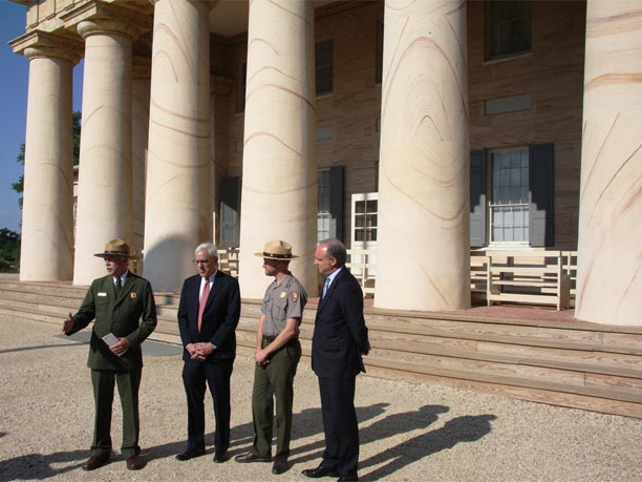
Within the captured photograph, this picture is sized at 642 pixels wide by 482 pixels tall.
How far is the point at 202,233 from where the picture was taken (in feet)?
43.8

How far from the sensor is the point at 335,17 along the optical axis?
17602mm

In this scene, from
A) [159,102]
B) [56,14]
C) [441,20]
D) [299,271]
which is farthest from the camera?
[56,14]

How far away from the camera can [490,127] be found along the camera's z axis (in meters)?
14.7

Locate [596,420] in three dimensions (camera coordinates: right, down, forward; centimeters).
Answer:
(282, 184, 639)

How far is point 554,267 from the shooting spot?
9.56 meters

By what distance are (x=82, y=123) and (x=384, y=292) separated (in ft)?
34.1

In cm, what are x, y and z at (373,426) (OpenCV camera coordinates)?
(54, 189, 632)

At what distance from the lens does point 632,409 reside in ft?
21.0

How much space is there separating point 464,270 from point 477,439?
3.71 meters

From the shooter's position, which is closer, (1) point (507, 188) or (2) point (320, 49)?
(1) point (507, 188)

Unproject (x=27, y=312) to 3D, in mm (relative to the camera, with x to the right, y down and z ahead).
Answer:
(-7458, 1815, 15669)

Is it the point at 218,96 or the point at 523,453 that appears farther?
the point at 218,96

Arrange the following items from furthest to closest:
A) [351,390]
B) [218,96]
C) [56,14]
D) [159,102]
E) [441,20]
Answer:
1. [218,96]
2. [56,14]
3. [159,102]
4. [441,20]
5. [351,390]

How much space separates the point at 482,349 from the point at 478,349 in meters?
0.04

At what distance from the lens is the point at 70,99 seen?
18310 millimetres

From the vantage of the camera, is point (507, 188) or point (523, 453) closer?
point (523, 453)

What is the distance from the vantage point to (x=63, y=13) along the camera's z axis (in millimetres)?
16459

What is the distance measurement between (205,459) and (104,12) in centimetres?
1322

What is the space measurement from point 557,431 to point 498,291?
4675mm

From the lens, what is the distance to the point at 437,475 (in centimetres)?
499

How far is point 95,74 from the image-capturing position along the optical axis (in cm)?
1552

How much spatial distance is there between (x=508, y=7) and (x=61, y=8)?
11.8 m
